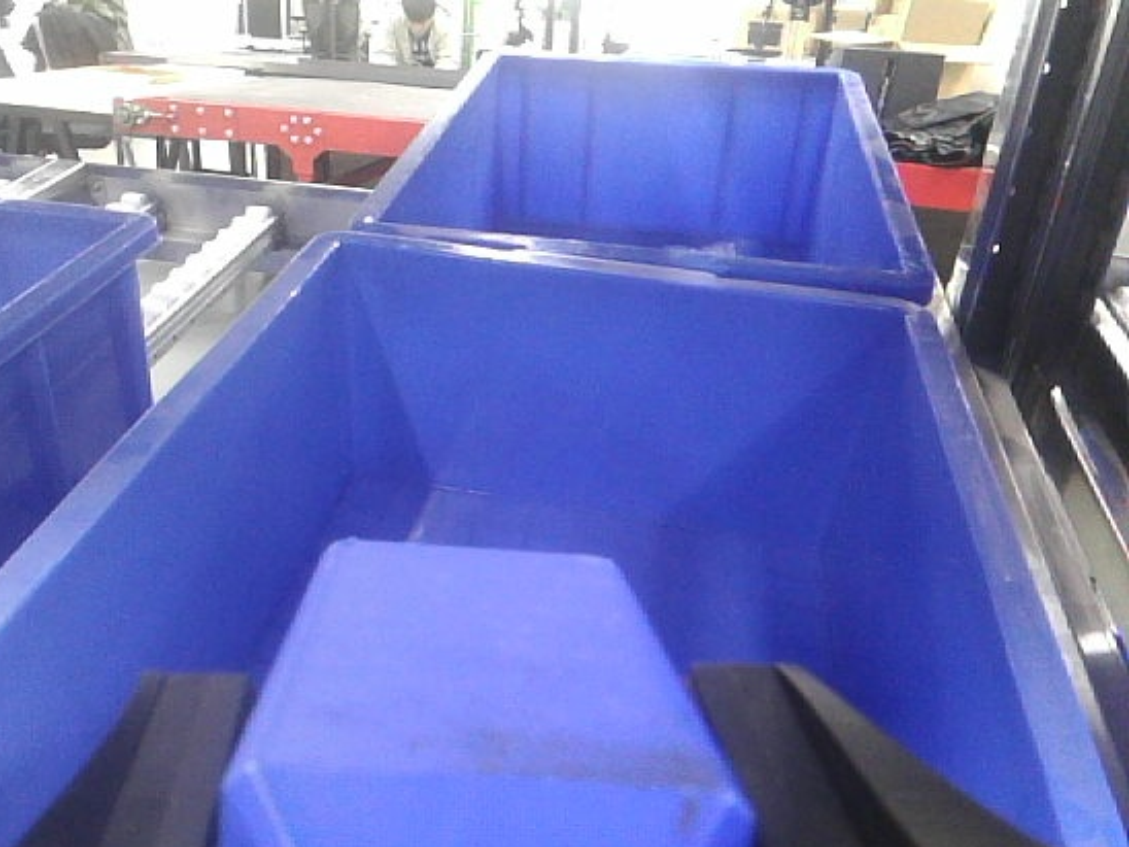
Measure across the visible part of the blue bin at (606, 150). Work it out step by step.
True size ≈ 35.9 cm
Endpoints: (427, 127), (901, 189)
Size in the image = √((901 − 427)² + (189 − 127)²) = 478 px
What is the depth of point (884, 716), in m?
0.458
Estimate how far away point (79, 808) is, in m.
0.085
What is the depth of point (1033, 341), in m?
0.840
